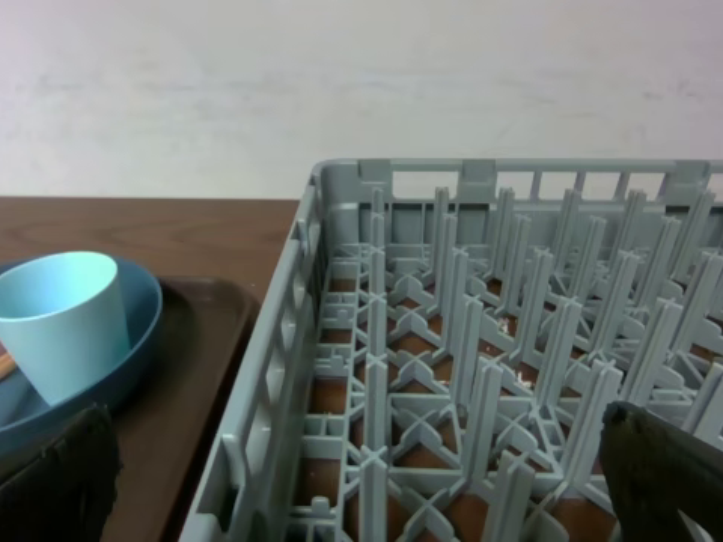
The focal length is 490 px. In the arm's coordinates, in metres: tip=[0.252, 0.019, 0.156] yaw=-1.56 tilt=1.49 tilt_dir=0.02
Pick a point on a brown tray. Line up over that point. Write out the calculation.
Brown tray: at (166, 419)
Going straight down, the gripper lands: below the image
Offset right in the image ~ -0.127 m
Offset up in the image ~ 0.164 m
Image right, in the arm's axes = (cos(yaw), sin(yaw)) = (cos(-1.56), sin(-1.56)) = (0.011, -1.000)
Image up, in the arm's axes = (-sin(yaw), cos(yaw)) = (1.000, 0.011)
Move = offset right * image right + offset up * image up = -0.127 * (0.011, -1.000) + 0.164 * (1.000, 0.011) = (0.163, 0.129) m
Target = tip + move = (0.252, 0.019) + (0.163, 0.129) = (0.415, 0.148) m
Length of the move = sqrt(0.163**2 + 0.129**2) = 0.208 m
Lined up to begin with (within 0.02 m)? 0.208 >= 0.02, so no
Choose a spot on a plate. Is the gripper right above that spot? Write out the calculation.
Plate: at (6, 404)
Going straight down, the gripper lands: below the image
Offset right in the image ~ -0.234 m
Offset up in the image ~ 0.170 m
Image right, in the arm's axes = (cos(yaw), sin(yaw)) = (cos(-1.56), sin(-1.56)) = (0.011, -1.000)
Image up, in the arm's axes = (-sin(yaw), cos(yaw)) = (1.000, 0.011)
Move = offset right * image right + offset up * image up = -0.234 * (0.011, -1.000) + 0.170 * (1.000, 0.011) = (0.167, 0.236) m
Target = tip + move = (0.252, 0.019) + (0.167, 0.236) = (0.419, 0.255) m
Length of the move = sqrt(0.167**2 + 0.236**2) = 0.289 m
Lined up (within 0.02 m)? 0.289 >= 0.02, so no
